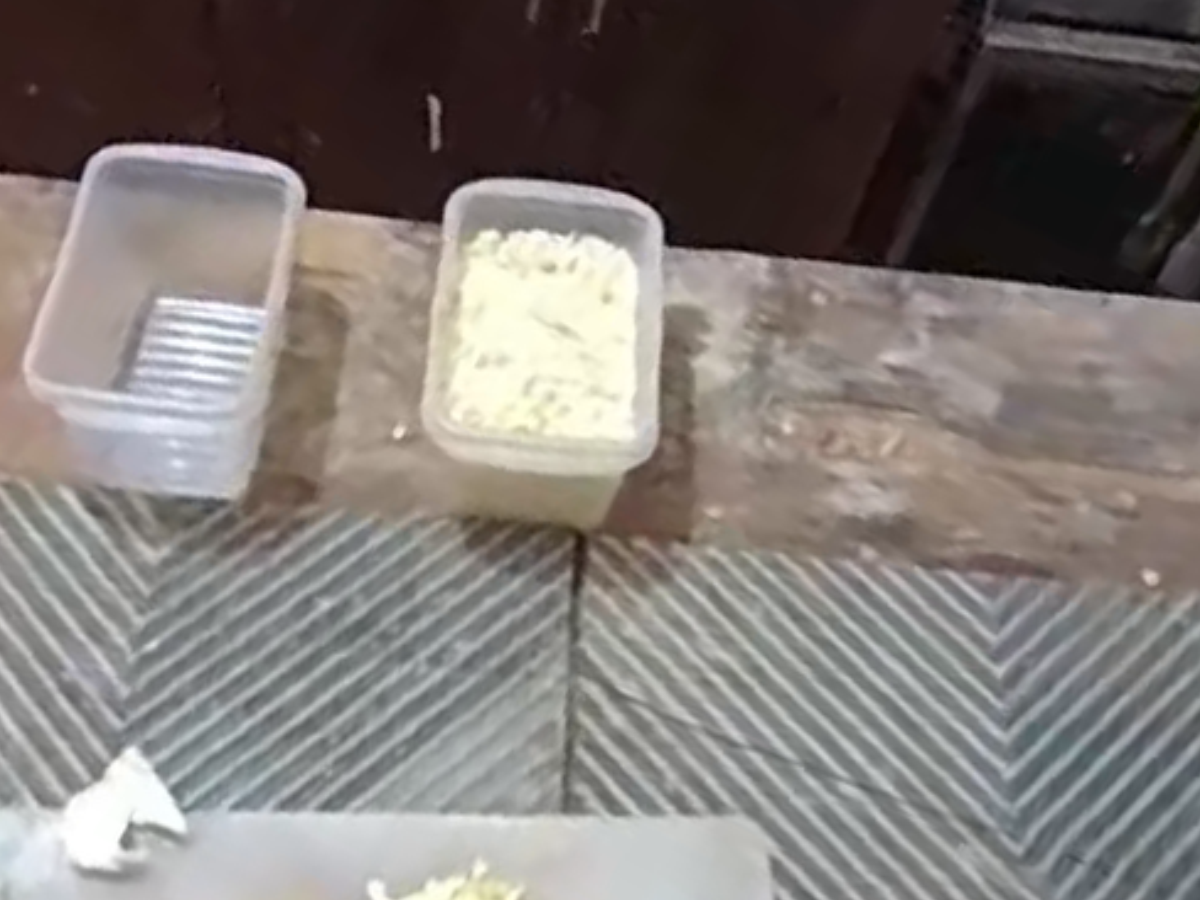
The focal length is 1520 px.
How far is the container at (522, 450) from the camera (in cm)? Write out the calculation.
Opposite edges: (602, 188), (602, 520)
Real span ≈ 16.2 cm
Apparent span = 520 - 188 = 332 px
Depth = focal length · real span / apparent span = 1520 · 16.2 / 332 = 74.2 cm
